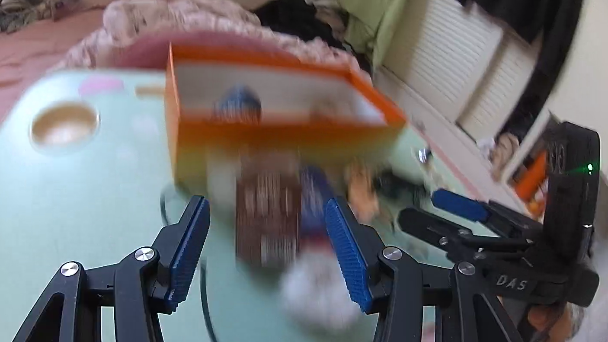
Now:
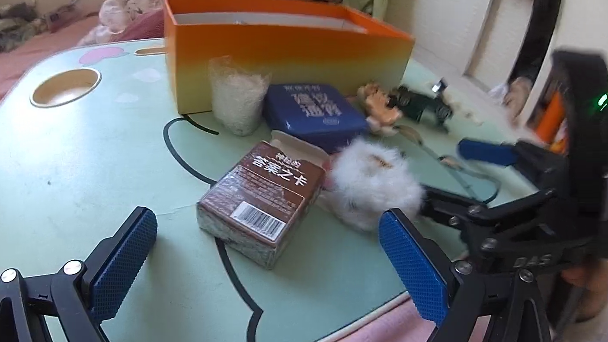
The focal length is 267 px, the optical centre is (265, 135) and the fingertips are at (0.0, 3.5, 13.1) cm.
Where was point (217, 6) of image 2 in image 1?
[219, 64]
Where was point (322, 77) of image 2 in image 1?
[313, 159]
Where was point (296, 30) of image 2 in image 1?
[296, 126]
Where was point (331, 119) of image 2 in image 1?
[312, 213]
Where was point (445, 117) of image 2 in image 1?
[420, 198]
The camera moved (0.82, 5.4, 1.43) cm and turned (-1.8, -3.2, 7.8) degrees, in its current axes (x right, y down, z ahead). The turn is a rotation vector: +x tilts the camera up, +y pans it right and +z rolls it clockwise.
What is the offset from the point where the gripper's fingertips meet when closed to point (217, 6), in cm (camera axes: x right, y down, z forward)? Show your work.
Match in image 1: (219, 64)
Lens distortion: too large to triangulate
Depth by eye ≈ 25.4 cm
Right of the camera ≈ -5.0 cm
Down from the camera ≈ -13.6 cm
Offset = (right, down, depth) − fingertips = (-5.0, -13.6, 25.4) − (0.0, 3.5, 13.1) = (-5.0, -17.1, 12.3) cm
Between the fingers? no
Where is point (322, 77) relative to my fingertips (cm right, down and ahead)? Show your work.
Match in image 1: (313, 159)
Lens distortion: small
Corrected for the turn = (313, 159) rotated by (1.8, 3.2, -7.8) degrees = (331, 143)
Disparity in y = 143 − 77 = 66 px
Pixels from centre = 143 − 135 = 8 px
Depth = (focal length × move down − pixels from centre × move ahead) ÷ disparity = (267 × 5.4 − 8 × 1.43) ÷ 66 = (1441.8 − 11.44) ÷ 66 = 1430.36 ÷ 66 = 21.7 cm
Right of the camera ≈ 4.8 cm
Down from the camera ≈ -4.9 cm
Offset = (right, down, depth) − fingertips = (4.8, -4.9, 21.7) − (0.0, 3.5, 13.1) = (4.8, -8.4, 8.6) cm
Between the fingers? no
